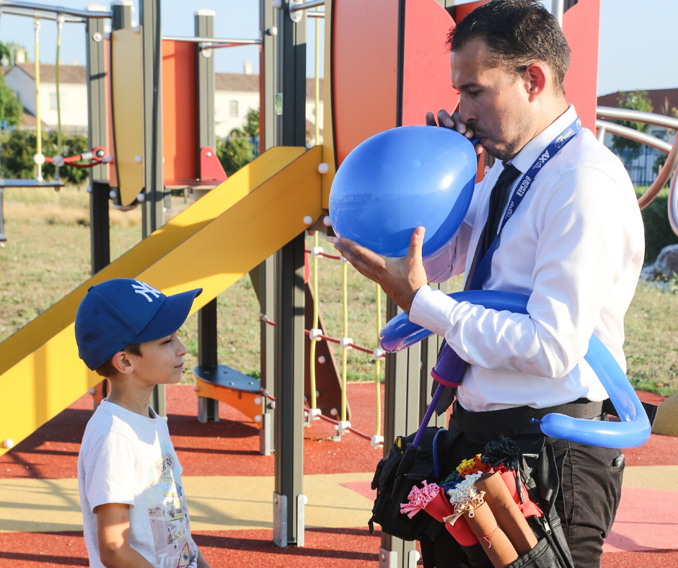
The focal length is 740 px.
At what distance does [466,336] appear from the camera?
5.43ft

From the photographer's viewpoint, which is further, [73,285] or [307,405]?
[73,285]

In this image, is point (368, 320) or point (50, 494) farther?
point (368, 320)

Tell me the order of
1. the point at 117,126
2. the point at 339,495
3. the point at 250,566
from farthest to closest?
1. the point at 117,126
2. the point at 339,495
3. the point at 250,566

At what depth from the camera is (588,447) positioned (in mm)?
1834

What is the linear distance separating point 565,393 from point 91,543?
1245 millimetres

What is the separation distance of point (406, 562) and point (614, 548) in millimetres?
1421

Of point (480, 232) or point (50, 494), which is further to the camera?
point (50, 494)

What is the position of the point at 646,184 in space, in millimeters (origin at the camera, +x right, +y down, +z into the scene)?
(10615, -3447, 25406)

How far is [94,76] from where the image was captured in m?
6.93

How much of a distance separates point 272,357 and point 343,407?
1016 mm

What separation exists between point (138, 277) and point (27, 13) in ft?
12.8

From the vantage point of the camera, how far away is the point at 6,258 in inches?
706

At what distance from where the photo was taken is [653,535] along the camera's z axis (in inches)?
175

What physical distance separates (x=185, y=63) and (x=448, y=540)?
20.1 ft

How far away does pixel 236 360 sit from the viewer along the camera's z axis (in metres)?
10.3

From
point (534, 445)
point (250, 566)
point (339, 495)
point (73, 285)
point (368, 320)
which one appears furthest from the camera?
point (73, 285)

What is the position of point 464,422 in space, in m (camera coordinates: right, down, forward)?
(0.33, 0.36, 1.92)

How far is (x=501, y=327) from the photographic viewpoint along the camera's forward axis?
161cm

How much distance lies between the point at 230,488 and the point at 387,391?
216cm

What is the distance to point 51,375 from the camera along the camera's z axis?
336 centimetres

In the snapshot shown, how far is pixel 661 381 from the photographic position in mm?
9281

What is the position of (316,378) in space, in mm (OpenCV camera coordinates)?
(-201, 838, 6504)
